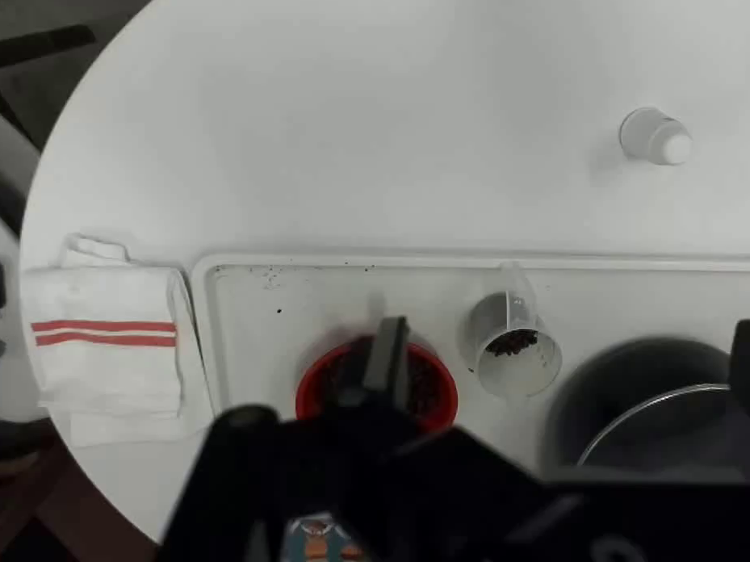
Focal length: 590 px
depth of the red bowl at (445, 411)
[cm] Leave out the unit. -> 60.8
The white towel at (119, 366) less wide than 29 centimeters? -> yes
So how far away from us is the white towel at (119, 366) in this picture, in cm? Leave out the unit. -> 56.1
